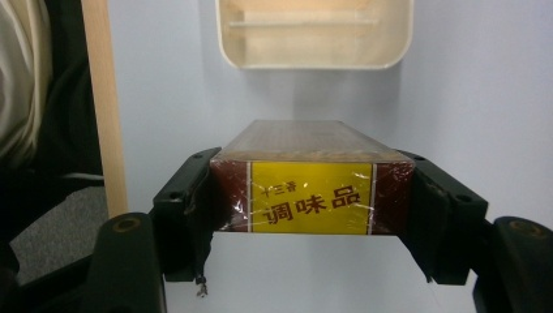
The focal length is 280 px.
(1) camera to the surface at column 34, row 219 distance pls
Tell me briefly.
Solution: Maybe 412 millimeters.
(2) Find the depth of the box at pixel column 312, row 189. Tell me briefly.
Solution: 72 millimeters, roughly.
